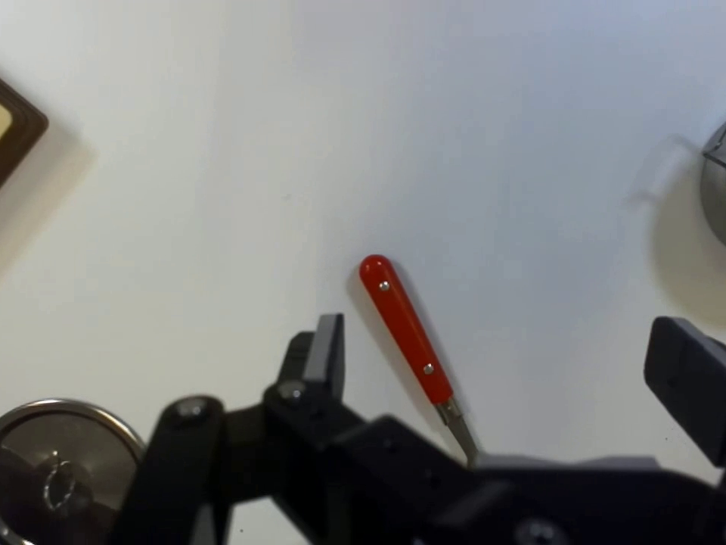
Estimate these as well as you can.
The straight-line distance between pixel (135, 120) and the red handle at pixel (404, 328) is 7 in.
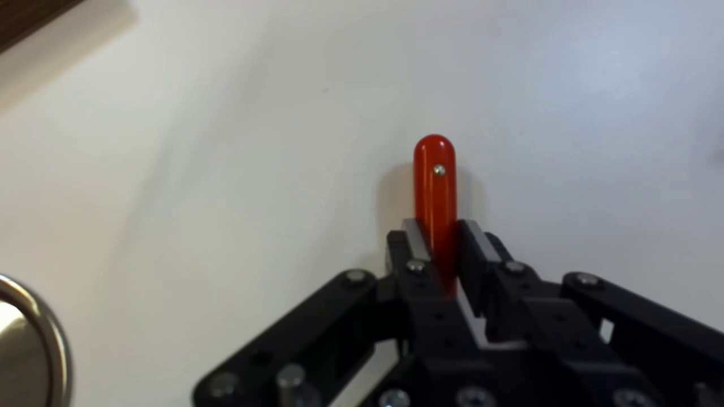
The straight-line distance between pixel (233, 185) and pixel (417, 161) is 3 in.
